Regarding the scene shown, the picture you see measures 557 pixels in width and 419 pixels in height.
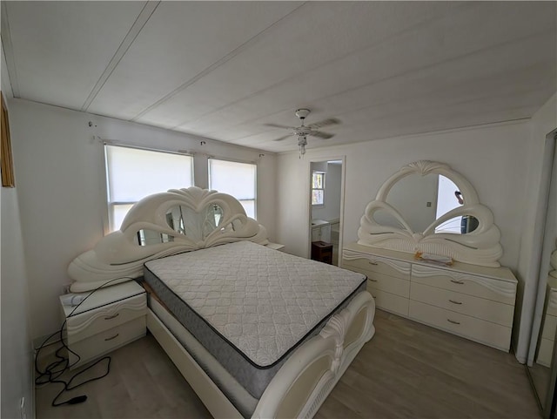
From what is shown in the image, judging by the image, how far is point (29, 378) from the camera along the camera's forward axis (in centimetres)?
152

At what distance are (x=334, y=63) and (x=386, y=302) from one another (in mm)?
2848

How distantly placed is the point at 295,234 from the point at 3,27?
415 centimetres

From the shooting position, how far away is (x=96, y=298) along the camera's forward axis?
2094 mm

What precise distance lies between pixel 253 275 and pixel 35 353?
2212mm

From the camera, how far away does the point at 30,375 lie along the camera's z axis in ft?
5.33

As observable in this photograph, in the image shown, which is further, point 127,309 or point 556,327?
point 127,309

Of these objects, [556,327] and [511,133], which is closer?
[556,327]

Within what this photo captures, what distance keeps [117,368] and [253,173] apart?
3.35 metres

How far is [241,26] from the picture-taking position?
1.02m

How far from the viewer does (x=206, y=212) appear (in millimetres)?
3225

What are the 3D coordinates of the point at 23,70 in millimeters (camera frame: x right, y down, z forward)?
(-1765, -962, 1458)

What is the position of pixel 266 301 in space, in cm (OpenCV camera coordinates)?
(-9, 74, 170)

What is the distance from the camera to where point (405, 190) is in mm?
3094

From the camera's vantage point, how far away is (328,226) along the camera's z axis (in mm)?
5578

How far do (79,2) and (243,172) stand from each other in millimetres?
3185

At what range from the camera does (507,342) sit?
6.92 ft

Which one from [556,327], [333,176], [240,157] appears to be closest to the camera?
[556,327]

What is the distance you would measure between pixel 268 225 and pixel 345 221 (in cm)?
172

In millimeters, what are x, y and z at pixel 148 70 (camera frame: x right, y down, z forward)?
(-884, -946, 1433)

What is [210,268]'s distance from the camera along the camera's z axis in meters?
2.35

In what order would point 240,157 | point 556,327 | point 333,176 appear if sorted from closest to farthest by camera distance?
point 556,327
point 240,157
point 333,176

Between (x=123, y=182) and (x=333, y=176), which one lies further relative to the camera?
(x=333, y=176)
